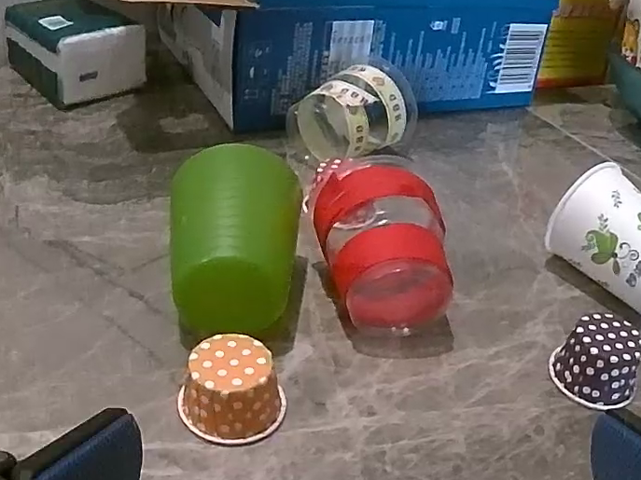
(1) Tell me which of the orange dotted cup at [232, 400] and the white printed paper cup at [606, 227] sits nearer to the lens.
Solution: The orange dotted cup
